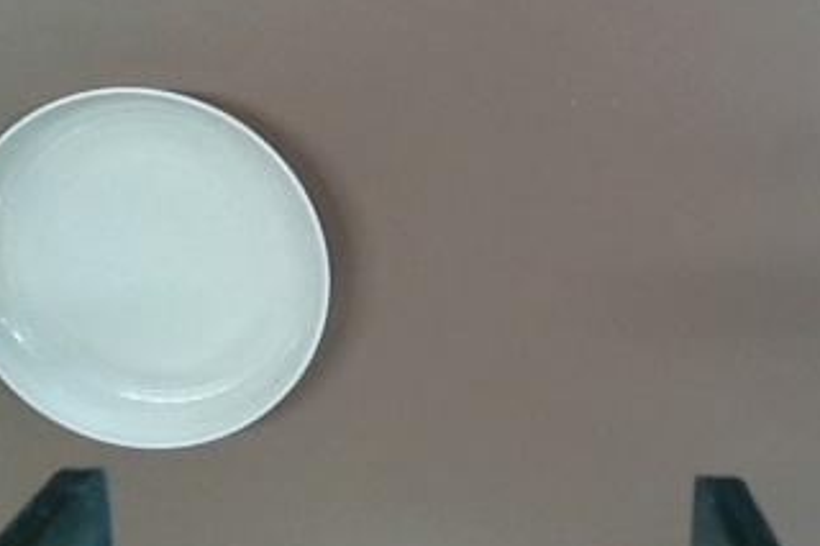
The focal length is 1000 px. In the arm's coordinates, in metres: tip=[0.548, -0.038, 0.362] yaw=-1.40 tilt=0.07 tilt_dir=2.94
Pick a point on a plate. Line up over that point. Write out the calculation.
Plate: pixel (142, 273)
Spot straight below the gripper: (464, 129)
Offset right in the image ~ -0.176 m
Offset up in the image ~ -0.077 m
Image right, in the arm's axes = (cos(yaw), sin(yaw)) = (cos(-1.40), sin(-1.40)) = (0.170, -0.985)
Image up, in the arm's axes = (-sin(yaw), cos(yaw)) = (0.985, 0.170)
Move = offset right * image right + offset up * image up = -0.176 * (0.170, -0.985) + (-0.077) * (0.985, 0.170) = (-0.106, 0.160) m
Goal = tip + move = (0.548, -0.038) + (-0.106, 0.160) = (0.442, 0.122) m
Length of the move = sqrt((-0.106)**2 + 0.160**2) = 0.192 m
Already lined up (within 0.02 m)? 0.192 >= 0.02, so no
